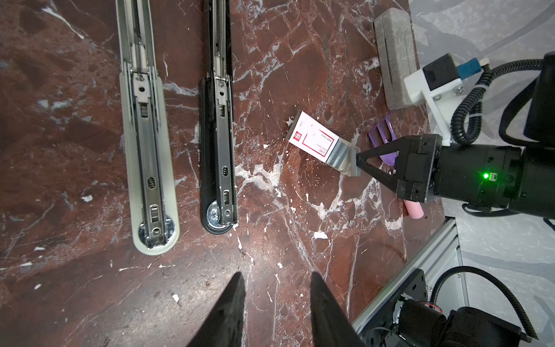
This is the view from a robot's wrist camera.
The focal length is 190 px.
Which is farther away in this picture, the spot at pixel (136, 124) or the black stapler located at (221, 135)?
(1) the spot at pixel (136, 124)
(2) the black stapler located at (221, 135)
(2) the black stapler located at (221, 135)
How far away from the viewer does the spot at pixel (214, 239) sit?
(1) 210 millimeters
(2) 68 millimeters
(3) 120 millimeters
(1) 210 millimeters
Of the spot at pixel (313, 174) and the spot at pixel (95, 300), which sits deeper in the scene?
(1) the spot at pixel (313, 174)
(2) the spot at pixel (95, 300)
(1) the spot at pixel (313, 174)
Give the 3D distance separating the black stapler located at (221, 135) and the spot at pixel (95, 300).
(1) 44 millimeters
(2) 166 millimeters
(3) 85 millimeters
(2) 166 millimeters
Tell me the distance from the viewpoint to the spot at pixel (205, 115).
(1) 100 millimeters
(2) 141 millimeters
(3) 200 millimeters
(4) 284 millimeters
(3) 200 millimeters
